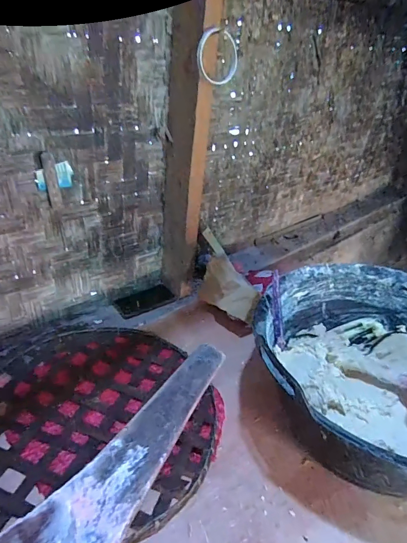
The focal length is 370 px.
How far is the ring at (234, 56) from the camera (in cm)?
69.4
